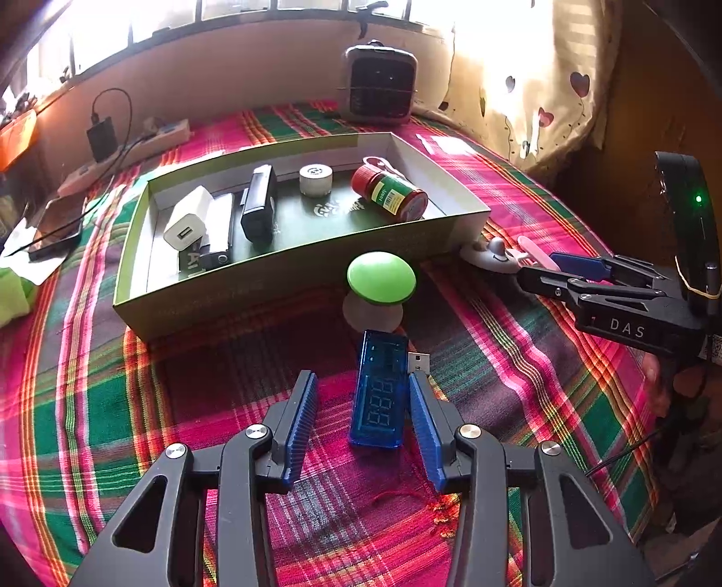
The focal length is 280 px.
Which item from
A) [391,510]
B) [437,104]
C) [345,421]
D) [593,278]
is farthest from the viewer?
[437,104]

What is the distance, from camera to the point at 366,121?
355mm

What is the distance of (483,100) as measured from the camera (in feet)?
1.478

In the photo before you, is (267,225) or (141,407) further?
(267,225)

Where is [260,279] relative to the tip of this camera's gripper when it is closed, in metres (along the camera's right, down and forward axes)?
(-0.050, -0.048, 0.002)

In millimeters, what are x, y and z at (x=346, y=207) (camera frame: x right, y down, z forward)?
(-11, -78, 211)

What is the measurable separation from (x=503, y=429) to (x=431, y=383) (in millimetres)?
47

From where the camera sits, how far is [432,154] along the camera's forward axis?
316mm

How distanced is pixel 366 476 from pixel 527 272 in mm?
159

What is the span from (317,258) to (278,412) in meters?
0.081

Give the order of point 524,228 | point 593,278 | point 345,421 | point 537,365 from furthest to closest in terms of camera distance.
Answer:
point 524,228 > point 593,278 > point 537,365 > point 345,421

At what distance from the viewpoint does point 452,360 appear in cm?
14.3

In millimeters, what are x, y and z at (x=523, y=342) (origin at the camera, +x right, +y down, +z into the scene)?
(102, 22, 152)

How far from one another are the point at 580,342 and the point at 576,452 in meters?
0.085

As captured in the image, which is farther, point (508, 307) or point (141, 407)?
point (508, 307)

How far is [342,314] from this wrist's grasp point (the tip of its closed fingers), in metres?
0.039

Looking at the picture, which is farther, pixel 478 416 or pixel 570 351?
pixel 570 351

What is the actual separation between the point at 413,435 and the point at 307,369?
0.060 metres

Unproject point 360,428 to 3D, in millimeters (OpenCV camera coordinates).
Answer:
(0, 49, 106)

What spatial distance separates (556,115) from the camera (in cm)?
39.2

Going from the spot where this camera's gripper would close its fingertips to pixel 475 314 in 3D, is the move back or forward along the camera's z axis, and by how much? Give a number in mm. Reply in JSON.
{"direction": "forward", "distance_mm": 33}

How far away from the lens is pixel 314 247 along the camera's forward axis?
13.3 cm

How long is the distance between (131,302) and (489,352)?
0.193 metres

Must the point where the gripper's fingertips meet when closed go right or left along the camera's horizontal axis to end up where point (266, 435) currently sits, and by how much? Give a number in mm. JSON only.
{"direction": "left", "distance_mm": 28}

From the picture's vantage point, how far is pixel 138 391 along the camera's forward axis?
10.9 centimetres

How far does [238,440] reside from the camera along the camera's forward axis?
0.234 ft

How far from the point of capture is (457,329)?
156 mm
